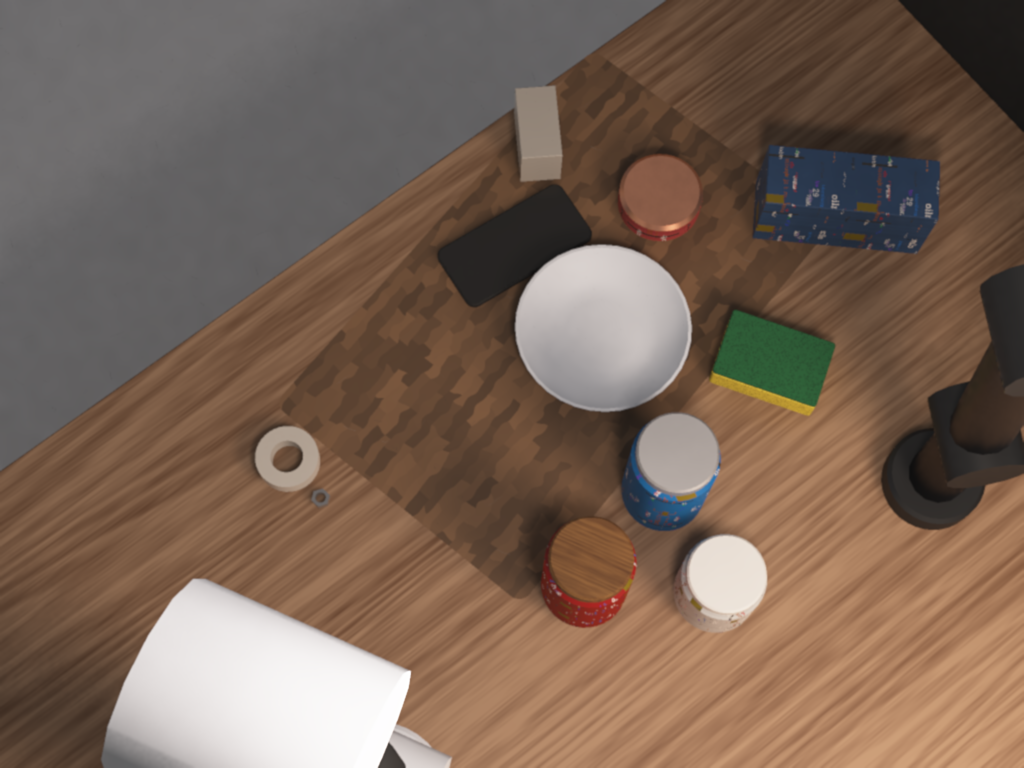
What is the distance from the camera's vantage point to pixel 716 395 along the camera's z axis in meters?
1.733

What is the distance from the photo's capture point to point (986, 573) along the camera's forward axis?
66.21 inches

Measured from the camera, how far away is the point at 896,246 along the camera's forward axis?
1765mm

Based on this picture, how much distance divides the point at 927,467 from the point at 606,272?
1.235 ft

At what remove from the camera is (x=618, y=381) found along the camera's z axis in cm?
173.0

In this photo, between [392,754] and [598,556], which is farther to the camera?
[598,556]

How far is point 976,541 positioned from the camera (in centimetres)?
169.1

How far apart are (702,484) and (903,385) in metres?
0.304

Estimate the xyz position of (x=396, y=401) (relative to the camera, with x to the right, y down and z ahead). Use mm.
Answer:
(-115, 17, 1727)

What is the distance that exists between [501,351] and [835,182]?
1.212 ft

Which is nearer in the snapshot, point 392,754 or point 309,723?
point 309,723

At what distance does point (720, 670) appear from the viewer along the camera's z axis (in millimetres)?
1651

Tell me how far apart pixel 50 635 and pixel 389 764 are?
584 mm

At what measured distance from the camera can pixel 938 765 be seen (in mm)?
1627

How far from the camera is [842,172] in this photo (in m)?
1.705

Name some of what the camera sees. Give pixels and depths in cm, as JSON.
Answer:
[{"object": "jar", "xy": [670, 471], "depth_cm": 155.2}, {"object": "block", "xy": [538, 133], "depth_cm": 175.2}]

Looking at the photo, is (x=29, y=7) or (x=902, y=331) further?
(x=29, y=7)

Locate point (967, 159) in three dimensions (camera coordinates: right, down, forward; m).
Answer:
(0.476, -0.234, 1.812)
